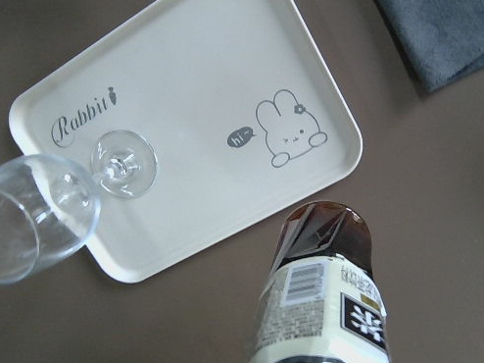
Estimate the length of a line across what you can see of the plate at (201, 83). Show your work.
Physical span ≈ 22.5 cm
Opposite edges: (128, 20), (236, 231)
Apparent span = sqrt((236 - 128)^2 + (231 - 20)^2) = 237 px
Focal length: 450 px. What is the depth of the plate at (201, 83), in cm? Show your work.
Depth = focal length * physical span / apparent span = 450 * 22.5 / 237 = 42.7 cm
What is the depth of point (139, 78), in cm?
43.7
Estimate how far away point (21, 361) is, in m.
0.56
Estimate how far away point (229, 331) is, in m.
0.51
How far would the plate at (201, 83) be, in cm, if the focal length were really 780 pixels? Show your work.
Depth = focal length * physical span / apparent span = 780 * 22.5 / 237 = 74.1 cm
